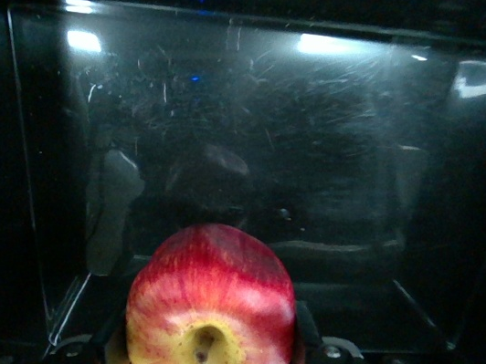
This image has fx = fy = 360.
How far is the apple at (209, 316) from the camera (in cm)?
13.7
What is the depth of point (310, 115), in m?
0.20
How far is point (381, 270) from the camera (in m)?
0.24
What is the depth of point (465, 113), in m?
0.20
